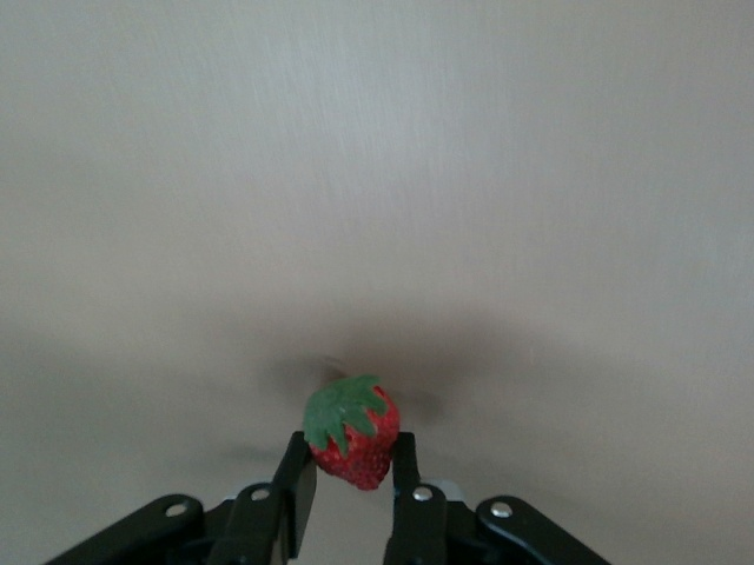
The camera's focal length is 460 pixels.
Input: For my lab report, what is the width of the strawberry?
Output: Approx. 2.9 centimetres.
